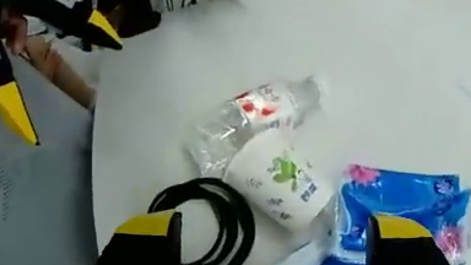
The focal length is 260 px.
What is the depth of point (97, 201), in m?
0.23
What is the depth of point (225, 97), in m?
0.35
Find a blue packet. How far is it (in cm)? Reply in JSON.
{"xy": [434, 201], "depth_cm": 18.1}
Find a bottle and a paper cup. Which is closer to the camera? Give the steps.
Bottle: pixel (279, 104), depth ≈ 26.6 cm
Paper cup: pixel (268, 171), depth ≈ 20.5 cm
Depths: 20.5 < 26.6
Closer to the camera: paper cup
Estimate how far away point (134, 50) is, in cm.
43.9
